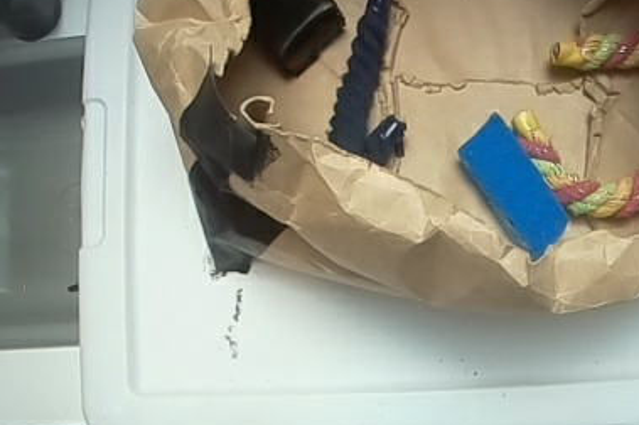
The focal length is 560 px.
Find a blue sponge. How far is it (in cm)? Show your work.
Position in the image: (511, 186)
Endpoints: (488, 205), (538, 170)
Span in pixels = √((538 - 488)² + (205 - 170)²) = 61 px
Real span ≈ 3.0 cm
Distance from the camera = focal length × real span / span in pixels = 560 × 3.0 / 61 = 27.5 cm
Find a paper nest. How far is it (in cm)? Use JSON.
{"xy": [398, 226], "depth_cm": 18.4}
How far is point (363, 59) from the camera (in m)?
0.285
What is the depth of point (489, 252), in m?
0.184
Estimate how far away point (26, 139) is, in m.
0.333
